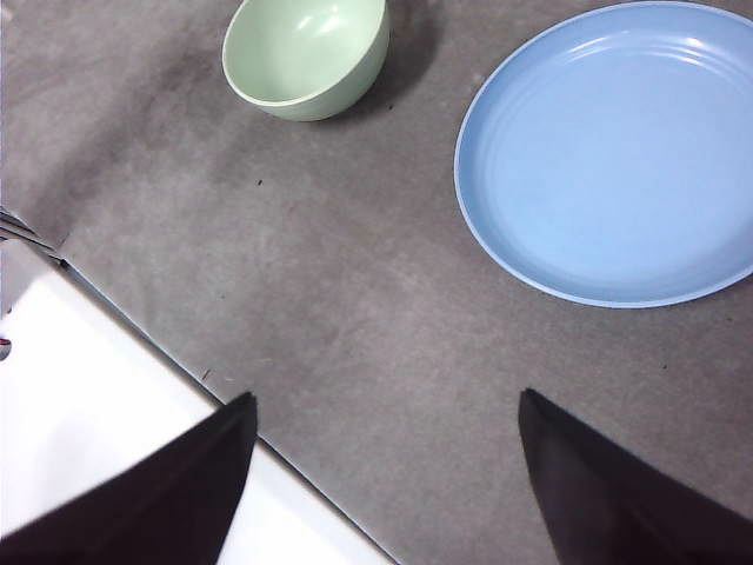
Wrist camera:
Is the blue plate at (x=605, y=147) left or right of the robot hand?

right

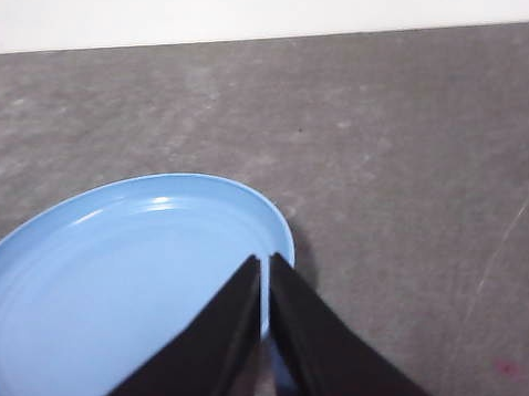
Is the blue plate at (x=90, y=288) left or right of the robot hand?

left

